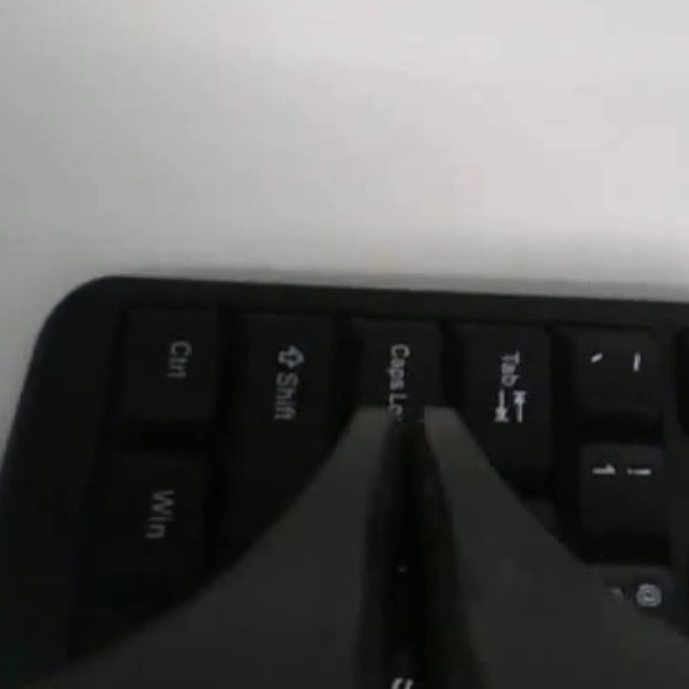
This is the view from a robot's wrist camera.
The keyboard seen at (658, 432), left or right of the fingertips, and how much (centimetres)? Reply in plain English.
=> Something like 4.3 cm to the right.
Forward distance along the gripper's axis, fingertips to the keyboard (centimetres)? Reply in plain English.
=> Something like 3.4 cm.
